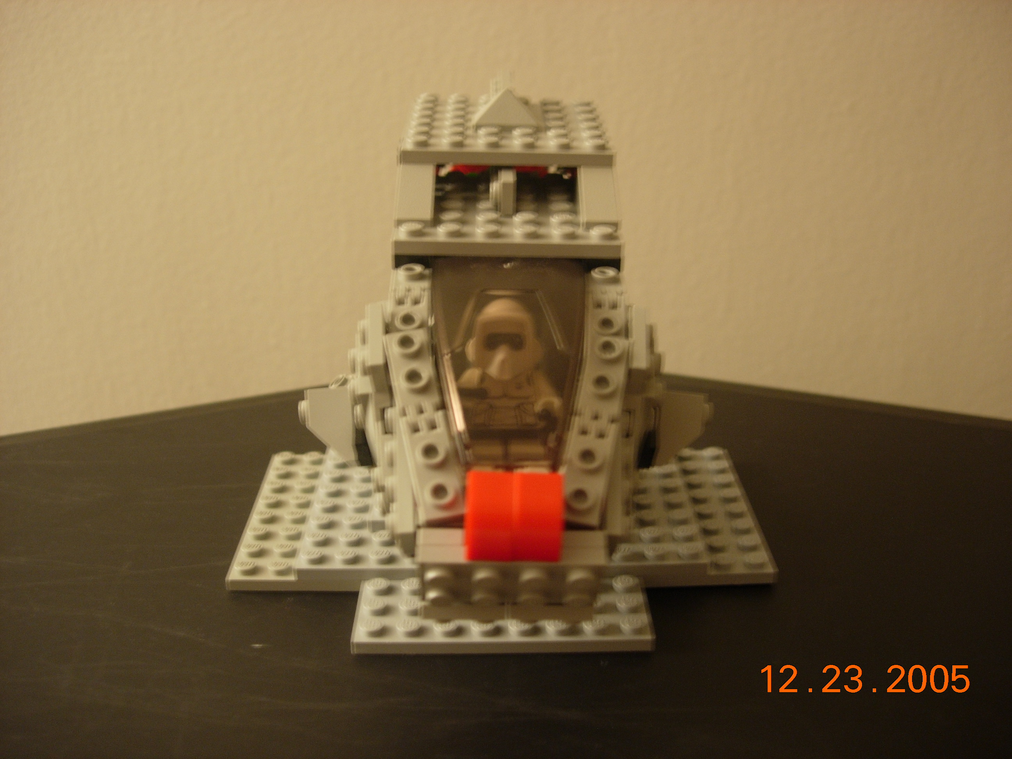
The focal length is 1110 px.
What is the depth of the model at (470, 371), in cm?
26.5
